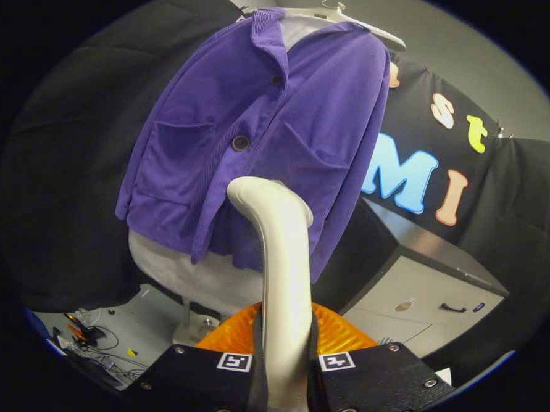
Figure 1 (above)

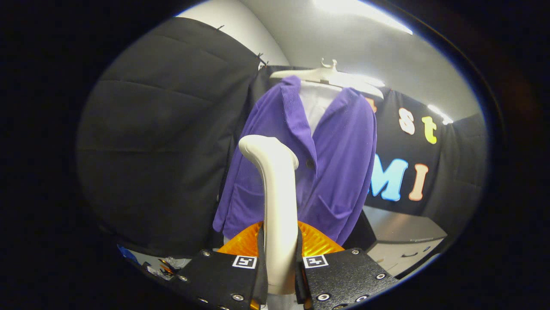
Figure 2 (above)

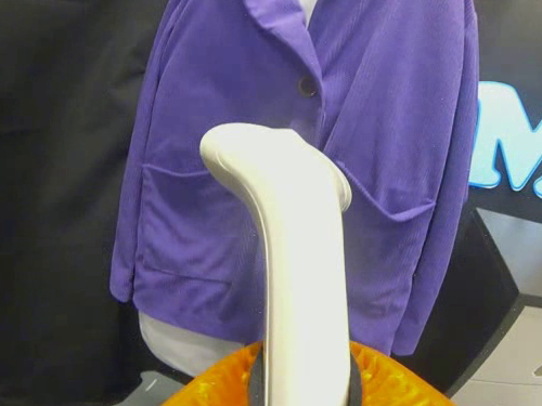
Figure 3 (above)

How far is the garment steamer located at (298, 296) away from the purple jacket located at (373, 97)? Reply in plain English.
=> Straight line: 25.3 cm.
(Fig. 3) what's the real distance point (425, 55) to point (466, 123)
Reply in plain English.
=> Roughly 8.9 cm in a straight line.
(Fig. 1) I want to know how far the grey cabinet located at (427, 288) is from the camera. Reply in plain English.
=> I'd estimate 26.9 cm.
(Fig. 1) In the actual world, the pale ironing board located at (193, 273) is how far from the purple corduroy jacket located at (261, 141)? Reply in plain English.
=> Straight line: 24.9 cm.
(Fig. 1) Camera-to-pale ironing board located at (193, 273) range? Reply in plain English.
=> I'd estimate 28.9 cm.
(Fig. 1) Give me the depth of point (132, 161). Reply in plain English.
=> Looks like 28.0 cm.
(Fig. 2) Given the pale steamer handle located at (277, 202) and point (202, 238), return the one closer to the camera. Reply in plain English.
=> Should be the pale steamer handle located at (277, 202).
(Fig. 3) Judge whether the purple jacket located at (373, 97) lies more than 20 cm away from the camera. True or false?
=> True
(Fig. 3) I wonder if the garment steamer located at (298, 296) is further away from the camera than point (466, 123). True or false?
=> False
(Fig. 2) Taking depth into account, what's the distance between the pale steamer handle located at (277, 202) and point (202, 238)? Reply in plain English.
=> That's roughly 106.4 cm.
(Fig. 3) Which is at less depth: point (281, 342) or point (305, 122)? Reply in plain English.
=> It's point (281, 342).
